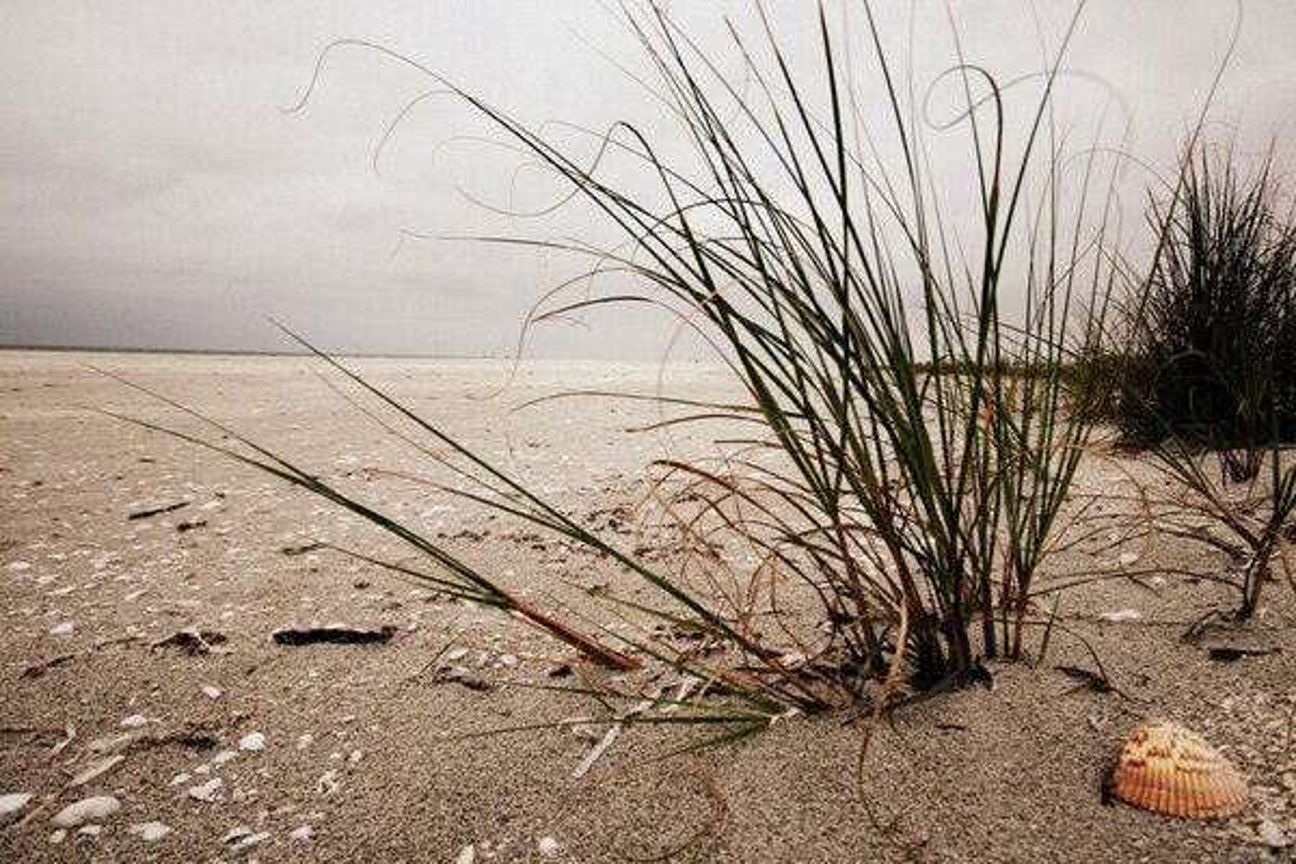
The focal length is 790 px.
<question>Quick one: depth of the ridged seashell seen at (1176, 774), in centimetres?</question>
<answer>The ridged seashell seen at (1176, 774) appears at a camera distance of 36.1cm.</answer>
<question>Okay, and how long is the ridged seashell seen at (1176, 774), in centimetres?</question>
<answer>The maximum extent of the ridged seashell seen at (1176, 774) is roughly 6.0cm.</answer>
